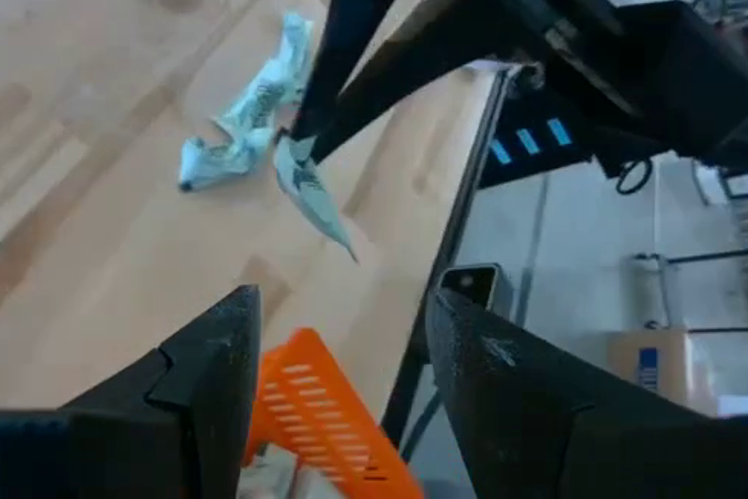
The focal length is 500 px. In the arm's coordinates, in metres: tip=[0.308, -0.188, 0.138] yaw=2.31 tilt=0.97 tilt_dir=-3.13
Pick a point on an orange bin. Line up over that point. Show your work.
Orange bin: at (312, 420)
Spot straight below the gripper: (99, 350)
Error right in the picture ~ 0.091 m
Error up in the picture ~ -0.030 m
Picture right, in the arm's axes = (cos(yaw), sin(yaw)) = (cos(2.31), sin(2.31)) = (-0.674, 0.739)
Picture up, in the arm's axes = (-sin(yaw), cos(yaw)) = (-0.739, -0.674)
Move = error right * picture right + error up * picture up = 0.091 * (-0.674, 0.739) + (-0.030) * (-0.739, -0.674) = (-0.039, 0.087) m
Goal = tip + move = (0.308, -0.188) + (-0.039, 0.087) = (0.269, -0.101) m
Distance to move = sqrt((-0.039)**2 + 0.087**2) = 0.095 m
Lined up to begin with (within 0.02 m)? 0.095 >= 0.02, so no
